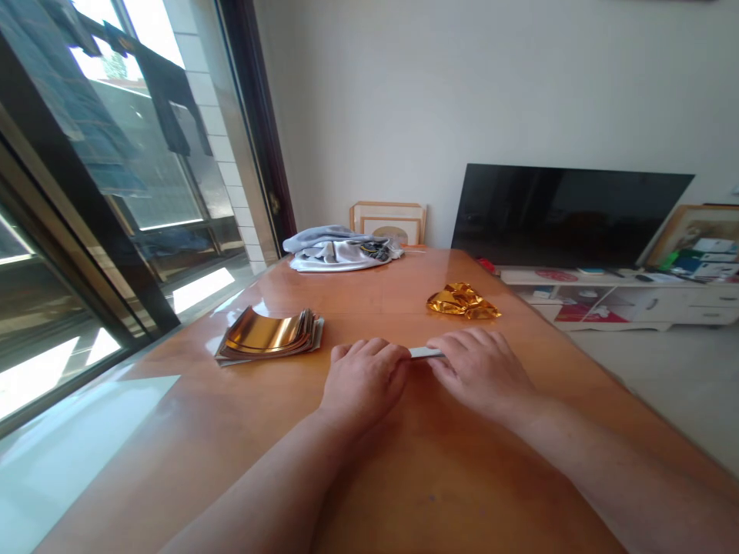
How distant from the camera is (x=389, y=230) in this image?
1.622 meters

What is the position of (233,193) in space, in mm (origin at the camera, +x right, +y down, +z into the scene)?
(-695, -577, 1430)

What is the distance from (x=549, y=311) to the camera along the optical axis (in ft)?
4.716

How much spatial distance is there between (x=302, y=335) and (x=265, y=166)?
1237 millimetres

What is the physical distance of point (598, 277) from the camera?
143.6 centimetres

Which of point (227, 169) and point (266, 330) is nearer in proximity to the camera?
point (266, 330)

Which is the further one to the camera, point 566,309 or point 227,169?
point 566,309

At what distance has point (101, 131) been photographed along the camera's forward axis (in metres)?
1.536

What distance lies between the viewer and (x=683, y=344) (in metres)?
1.665

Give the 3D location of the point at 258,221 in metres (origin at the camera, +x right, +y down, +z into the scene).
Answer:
(-0.588, -0.400, 1.467)

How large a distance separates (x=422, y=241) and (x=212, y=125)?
1253 millimetres

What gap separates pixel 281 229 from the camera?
1.464m

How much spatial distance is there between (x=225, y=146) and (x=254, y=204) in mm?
328

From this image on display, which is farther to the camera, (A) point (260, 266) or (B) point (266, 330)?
(A) point (260, 266)

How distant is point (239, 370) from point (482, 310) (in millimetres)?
499

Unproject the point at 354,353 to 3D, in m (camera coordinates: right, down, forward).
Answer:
(-0.016, 0.126, 0.302)

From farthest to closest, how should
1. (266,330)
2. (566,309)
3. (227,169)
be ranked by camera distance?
(566,309) > (227,169) > (266,330)

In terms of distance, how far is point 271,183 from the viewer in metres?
1.329

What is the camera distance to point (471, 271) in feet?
2.840

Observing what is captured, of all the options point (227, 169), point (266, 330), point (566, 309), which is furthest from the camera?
point (566, 309)

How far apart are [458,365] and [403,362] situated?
0.262 ft

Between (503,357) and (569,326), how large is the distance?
6.275 feet

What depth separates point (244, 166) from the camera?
1.275 metres
